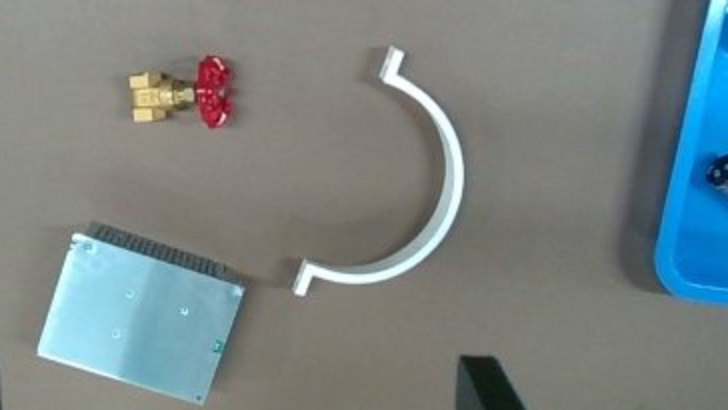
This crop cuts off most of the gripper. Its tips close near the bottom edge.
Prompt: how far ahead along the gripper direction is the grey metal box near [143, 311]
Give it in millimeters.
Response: 390 millimeters

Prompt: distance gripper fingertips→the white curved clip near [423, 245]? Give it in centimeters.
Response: 43.9 centimeters

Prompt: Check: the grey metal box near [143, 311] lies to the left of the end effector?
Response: yes

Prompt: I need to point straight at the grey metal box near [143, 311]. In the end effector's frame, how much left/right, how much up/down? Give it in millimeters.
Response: left by 88 millimeters, down by 123 millimeters

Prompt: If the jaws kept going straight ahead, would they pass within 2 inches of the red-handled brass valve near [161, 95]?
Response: no

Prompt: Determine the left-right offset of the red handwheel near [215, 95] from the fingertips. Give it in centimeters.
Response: left by 3.3 centimeters

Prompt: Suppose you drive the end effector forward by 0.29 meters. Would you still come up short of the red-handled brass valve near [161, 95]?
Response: yes

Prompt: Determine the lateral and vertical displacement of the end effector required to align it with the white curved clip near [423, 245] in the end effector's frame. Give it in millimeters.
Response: right by 120 millimeters, down by 80 millimeters

